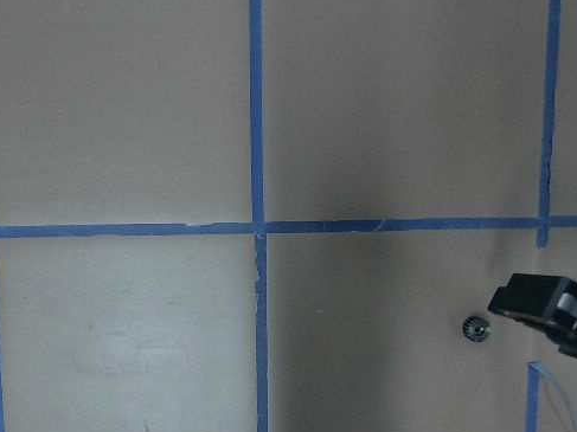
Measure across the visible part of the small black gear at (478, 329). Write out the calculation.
Physical size: about 2.4 cm
Endpoints: (463, 322), (489, 335)
Size in pixels = sqrt((489 - 463)^2 + (335 - 322)^2) = 29 px
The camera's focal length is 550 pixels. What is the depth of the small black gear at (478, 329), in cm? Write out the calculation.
Distance = focal length * physical size / size in pixels = 550 * 2.4 / 29 = 45.5 cm
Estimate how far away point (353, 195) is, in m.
0.470
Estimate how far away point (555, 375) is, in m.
0.485
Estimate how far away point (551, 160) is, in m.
0.462
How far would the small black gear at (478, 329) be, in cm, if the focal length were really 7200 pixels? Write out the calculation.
Distance = focal length * physical size / size in pixels = 7200 * 2.4 / 29 = 595.9 cm
